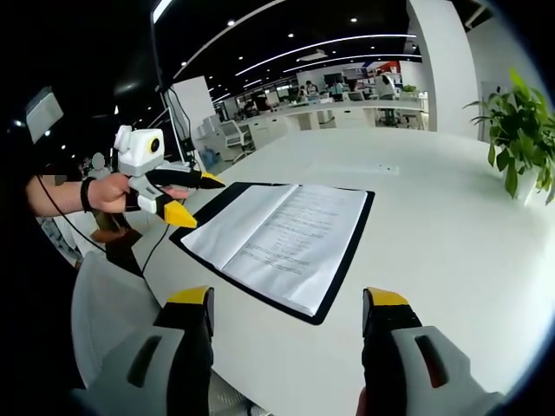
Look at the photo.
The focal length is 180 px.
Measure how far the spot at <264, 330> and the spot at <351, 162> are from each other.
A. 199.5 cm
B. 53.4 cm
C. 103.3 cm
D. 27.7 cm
B. 53.4 cm
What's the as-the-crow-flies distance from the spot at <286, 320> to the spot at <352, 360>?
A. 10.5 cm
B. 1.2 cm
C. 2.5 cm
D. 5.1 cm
A. 10.5 cm
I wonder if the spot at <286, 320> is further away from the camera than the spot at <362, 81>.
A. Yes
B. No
B. No
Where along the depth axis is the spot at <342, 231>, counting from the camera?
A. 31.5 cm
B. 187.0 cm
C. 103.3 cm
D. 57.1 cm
A. 31.5 cm
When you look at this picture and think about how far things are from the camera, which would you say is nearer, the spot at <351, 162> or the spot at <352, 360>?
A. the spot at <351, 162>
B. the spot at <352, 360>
B. the spot at <352, 360>
